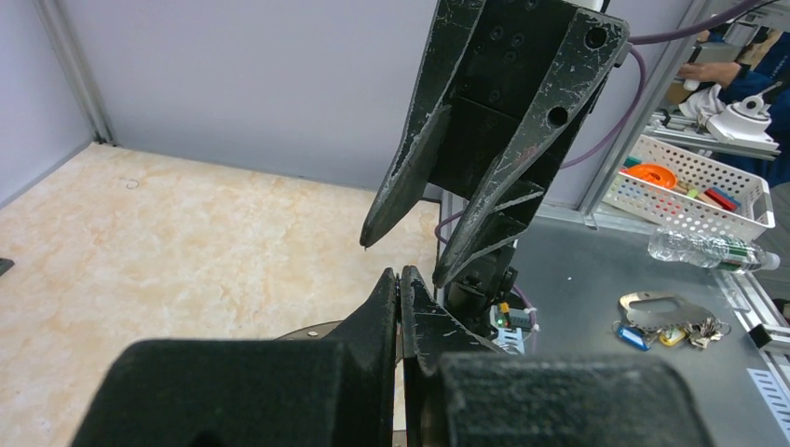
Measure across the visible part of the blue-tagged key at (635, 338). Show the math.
Physical size ≈ 4.7 cm
Edge pixels: (618, 329), (648, 345)
Apparent size = √((648 - 618)² + (345 - 329)²) = 34 px
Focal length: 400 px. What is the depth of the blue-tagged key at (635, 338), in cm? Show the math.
Distance from the camera = focal length · physical size / apparent size = 400 · 4.7 / 34 = 55.3 cm
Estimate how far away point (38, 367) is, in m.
0.47
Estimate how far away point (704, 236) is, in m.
0.74
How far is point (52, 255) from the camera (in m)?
0.58
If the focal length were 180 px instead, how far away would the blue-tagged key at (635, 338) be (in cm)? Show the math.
Distance from the camera = focal length · physical size / apparent size = 180 · 4.7 / 34 = 24.9 cm
